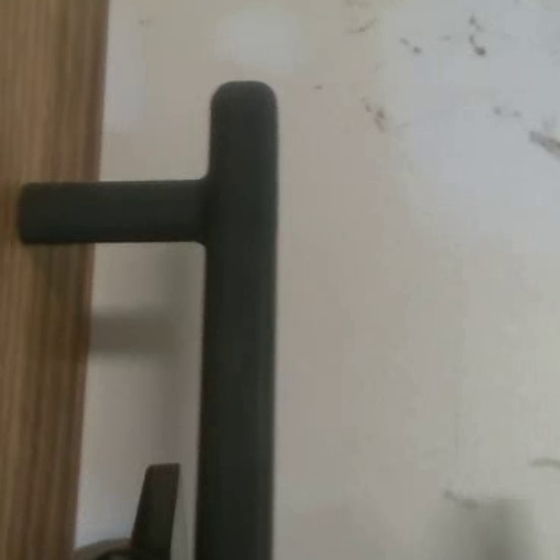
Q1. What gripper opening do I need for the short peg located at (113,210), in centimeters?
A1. 1.3 centimeters.

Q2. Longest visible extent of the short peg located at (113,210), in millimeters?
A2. 40 millimeters.

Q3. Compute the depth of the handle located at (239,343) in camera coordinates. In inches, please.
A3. 7.0 inches.

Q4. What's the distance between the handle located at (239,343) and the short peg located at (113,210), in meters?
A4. 0.042 meters.

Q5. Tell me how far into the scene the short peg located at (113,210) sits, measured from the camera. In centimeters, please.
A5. 19.4 centimeters.

